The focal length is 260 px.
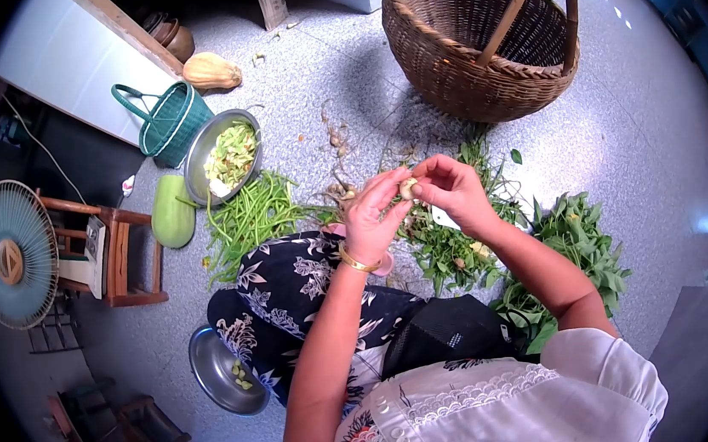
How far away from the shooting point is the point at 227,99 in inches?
34.81

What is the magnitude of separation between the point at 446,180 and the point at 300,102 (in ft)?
2.24

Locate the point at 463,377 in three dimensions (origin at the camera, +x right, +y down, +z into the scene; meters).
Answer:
(0.107, 0.156, 0.209)

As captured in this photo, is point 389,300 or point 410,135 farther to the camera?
point 410,135

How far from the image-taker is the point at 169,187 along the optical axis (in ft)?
2.31

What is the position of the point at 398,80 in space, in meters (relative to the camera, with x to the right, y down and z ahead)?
(0.145, -0.469, 0.769)

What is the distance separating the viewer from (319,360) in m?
0.29

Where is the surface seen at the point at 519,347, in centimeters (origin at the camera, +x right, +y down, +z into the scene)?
(23.6, 18.4, 28.6)

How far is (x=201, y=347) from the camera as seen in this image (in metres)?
0.73

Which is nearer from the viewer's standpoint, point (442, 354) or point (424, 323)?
point (442, 354)

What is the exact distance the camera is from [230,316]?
0.36m

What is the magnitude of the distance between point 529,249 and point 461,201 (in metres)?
0.11

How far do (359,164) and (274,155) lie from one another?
290 millimetres

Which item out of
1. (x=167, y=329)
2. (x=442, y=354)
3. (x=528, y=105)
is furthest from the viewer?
(x=167, y=329)

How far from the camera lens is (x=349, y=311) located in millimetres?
315

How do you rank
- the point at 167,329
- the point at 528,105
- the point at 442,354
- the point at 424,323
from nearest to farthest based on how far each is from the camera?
the point at 442,354, the point at 424,323, the point at 528,105, the point at 167,329

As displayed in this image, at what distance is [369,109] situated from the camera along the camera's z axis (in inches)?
30.59

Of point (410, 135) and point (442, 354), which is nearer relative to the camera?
point (442, 354)

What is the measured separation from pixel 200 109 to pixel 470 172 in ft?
3.12

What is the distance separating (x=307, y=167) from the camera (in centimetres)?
79.3

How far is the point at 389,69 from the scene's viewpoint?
0.77m

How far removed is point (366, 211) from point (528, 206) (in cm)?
61.6

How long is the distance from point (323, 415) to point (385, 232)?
245 millimetres
